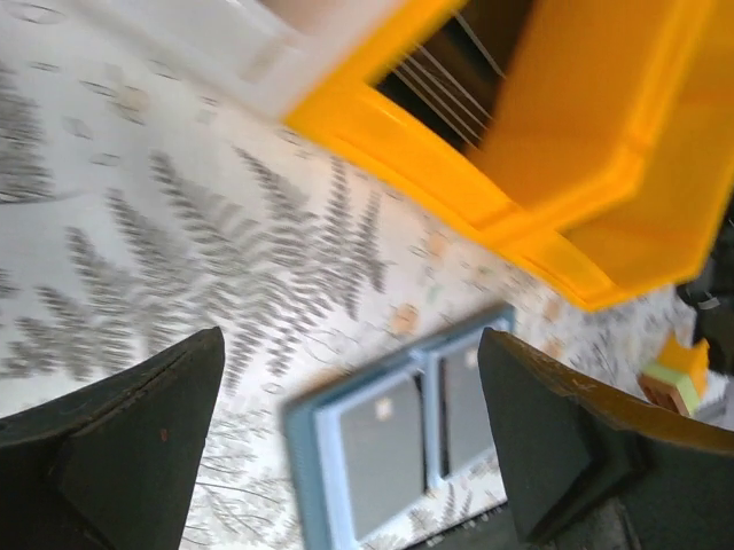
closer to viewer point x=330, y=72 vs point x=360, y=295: point x=330, y=72
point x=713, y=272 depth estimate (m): 0.453
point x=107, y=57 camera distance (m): 0.153
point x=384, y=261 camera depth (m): 0.242
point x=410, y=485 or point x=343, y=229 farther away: point x=410, y=485
